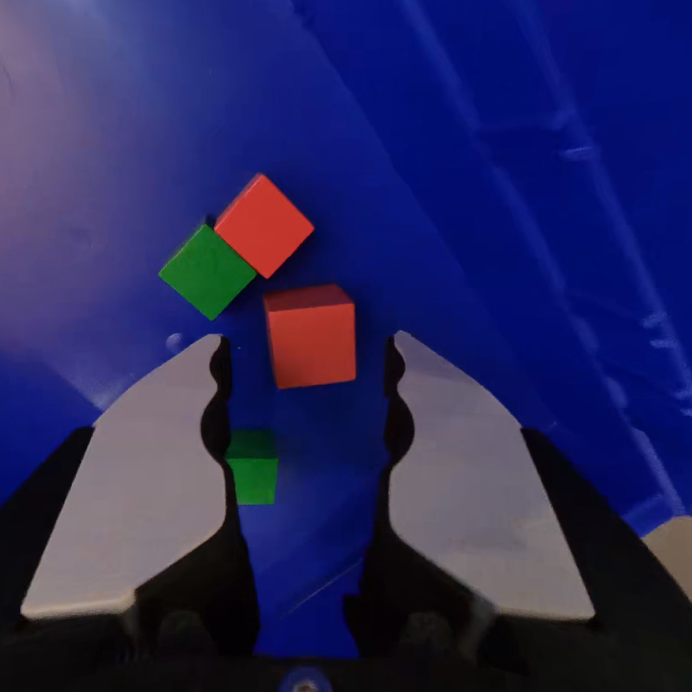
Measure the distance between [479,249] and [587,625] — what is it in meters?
0.108

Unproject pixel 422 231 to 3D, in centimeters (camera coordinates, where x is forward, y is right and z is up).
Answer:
(16.2, 2.4, 3.8)

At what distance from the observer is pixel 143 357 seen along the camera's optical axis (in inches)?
6.06

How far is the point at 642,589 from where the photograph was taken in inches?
2.55

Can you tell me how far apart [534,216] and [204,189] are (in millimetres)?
92

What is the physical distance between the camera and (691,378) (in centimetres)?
10.8

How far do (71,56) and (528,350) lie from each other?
0.548ft

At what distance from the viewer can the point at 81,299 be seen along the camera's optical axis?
5.61 inches

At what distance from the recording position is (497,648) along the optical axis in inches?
2.40

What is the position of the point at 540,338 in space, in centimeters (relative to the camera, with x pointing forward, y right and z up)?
(15.7, 6.2, 0.2)

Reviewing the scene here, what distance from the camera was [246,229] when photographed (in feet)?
0.418

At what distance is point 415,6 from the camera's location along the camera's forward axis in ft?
0.309

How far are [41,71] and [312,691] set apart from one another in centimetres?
15.3

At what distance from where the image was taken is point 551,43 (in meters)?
0.076

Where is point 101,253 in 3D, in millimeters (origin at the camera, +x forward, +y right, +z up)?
(140, -76, 28)

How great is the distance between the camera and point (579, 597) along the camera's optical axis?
6.3cm
